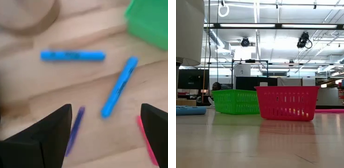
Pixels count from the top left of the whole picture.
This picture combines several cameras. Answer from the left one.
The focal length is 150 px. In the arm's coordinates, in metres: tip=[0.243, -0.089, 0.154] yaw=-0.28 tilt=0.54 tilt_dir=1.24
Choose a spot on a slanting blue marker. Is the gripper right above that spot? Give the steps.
Slanting blue marker: at (118, 88)
Spot straight below the gripper: (97, 113)
Error right in the image: about 0.038 m
Error up in the image: about 0.042 m
Image right, in the arm's axes = (cos(yaw), sin(yaw)) = (cos(-0.28), sin(-0.28)) = (0.961, -0.276)
Image up, in the arm's axes = (-sin(yaw), cos(yaw)) = (0.276, 0.961)
Move = error right * image right + error up * image up = 0.038 * (0.961, -0.276) + 0.042 * (0.276, 0.961) = (0.048, 0.030) m
New position = tip + move = (0.243, -0.089) + (0.048, 0.030) = (0.291, -0.059) m
Distance to move = sqrt(0.048^2 + 0.030^2) = 0.057 m
Lined up (within 0.02 m)? 0.057 >= 0.02, so no
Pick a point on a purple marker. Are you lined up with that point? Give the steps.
Purple marker: at (75, 123)
Spot straight below the gripper: (97, 113)
Error right in the image: about -0.038 m
Error up in the image: about -0.018 m
Image right, in the arm's axes = (cos(yaw), sin(yaw)) = (cos(-0.28), sin(-0.28)) = (0.961, -0.276)
Image up, in the arm's axes = (-sin(yaw), cos(yaw)) = (0.276, 0.961)
Move = error right * image right + error up * image up = -0.038 * (0.961, -0.276) + (-0.018) * (0.276, 0.961) = (-0.041, -0.007) m
New position = tip + move = (0.243, -0.089) + (-0.041, -0.007) = (0.202, -0.096) m
Distance to move = sqrt((-0.041)^2 + (-0.007)^2) = 0.042 m
Lined up (within 0.02 m)? 0.042 >= 0.02, so no
